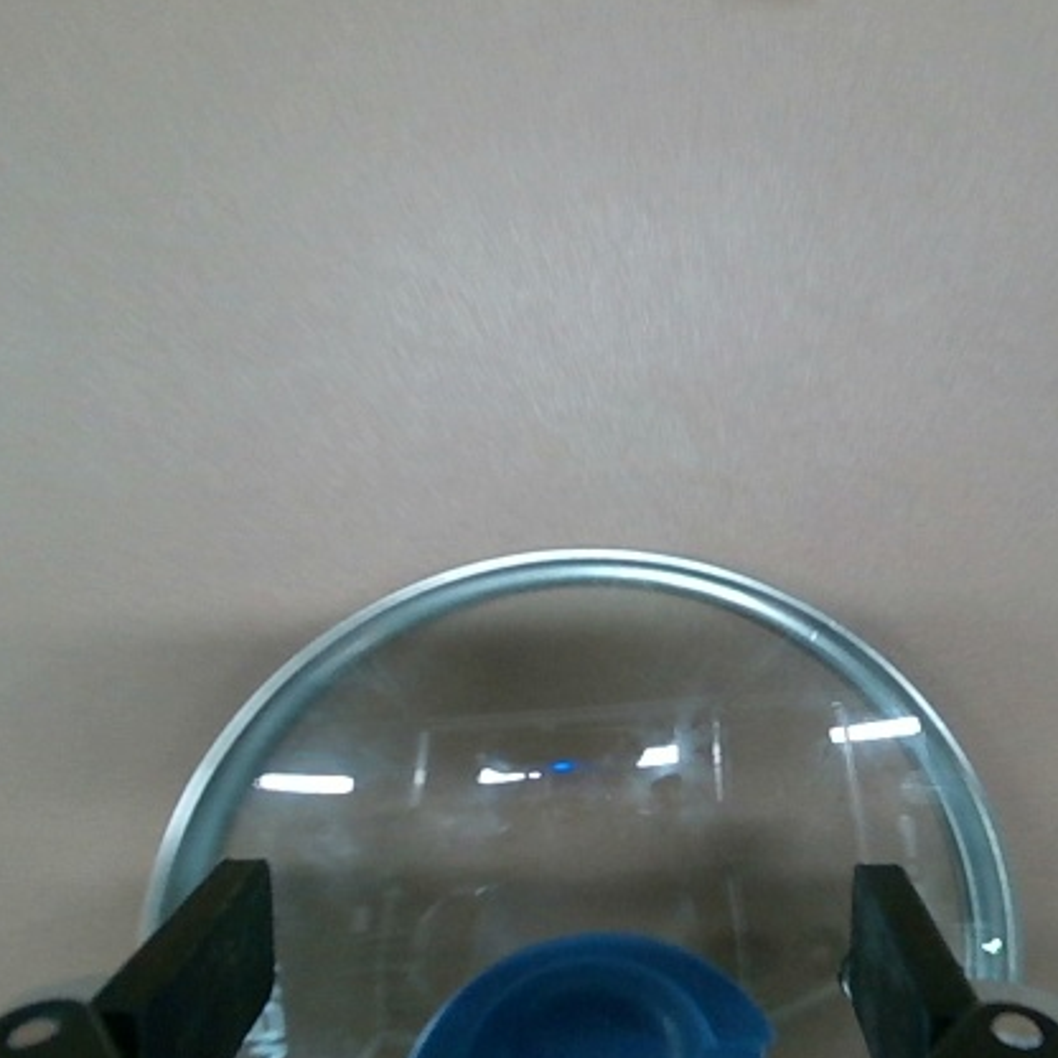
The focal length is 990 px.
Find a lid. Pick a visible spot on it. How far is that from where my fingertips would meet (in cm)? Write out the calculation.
Where the fingertips would meet: at (566, 882), depth ≈ 16.4 cm
Lid: at (578, 741), depth ≈ 19.5 cm
Ahead = object depth - fingertip depth = 19.5 - 16.4 = 3.1 cm
Right of the fingertips ≈ 0.0 cm
Down from the fingertips ≈ -1.6 cm
Distance = √(ahead² + right² + down²) = √(3.1² + 0.0² + (-1.6)²) = 3.5 cm
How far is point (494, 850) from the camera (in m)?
0.194
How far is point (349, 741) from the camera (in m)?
0.192
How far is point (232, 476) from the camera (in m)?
0.192
